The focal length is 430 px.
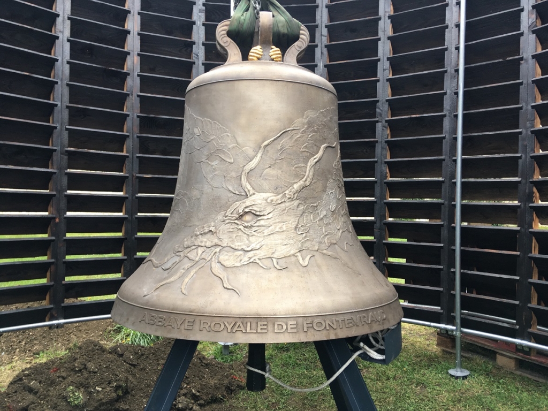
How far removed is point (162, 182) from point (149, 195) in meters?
0.17

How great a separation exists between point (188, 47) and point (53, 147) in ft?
4.90

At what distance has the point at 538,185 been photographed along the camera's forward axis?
3053 millimetres

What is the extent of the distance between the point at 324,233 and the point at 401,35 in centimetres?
254

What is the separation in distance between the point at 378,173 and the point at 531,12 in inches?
62.7

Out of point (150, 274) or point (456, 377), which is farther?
point (456, 377)

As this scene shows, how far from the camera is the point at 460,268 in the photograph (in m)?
3.32

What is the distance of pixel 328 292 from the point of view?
5.17 ft

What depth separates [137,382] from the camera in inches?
119

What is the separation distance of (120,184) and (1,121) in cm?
98

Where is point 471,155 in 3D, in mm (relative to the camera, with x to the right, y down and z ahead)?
(1564, -393, 3428)

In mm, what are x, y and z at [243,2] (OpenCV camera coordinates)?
(-136, -913, 1943)

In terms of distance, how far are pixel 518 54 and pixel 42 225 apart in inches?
155

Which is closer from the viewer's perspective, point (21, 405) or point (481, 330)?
point (21, 405)

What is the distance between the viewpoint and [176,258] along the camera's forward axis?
174 centimetres

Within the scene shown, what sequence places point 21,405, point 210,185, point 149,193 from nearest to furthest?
point 210,185, point 21,405, point 149,193

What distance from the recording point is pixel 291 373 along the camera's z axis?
3.49 m

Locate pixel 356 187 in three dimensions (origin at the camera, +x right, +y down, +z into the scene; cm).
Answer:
(73, -16, 380)

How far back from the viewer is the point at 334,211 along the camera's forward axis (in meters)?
1.90

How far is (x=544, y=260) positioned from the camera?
3.00 meters

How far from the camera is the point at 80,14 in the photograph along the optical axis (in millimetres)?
3660

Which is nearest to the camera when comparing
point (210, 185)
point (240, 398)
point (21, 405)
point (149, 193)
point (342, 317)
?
point (342, 317)
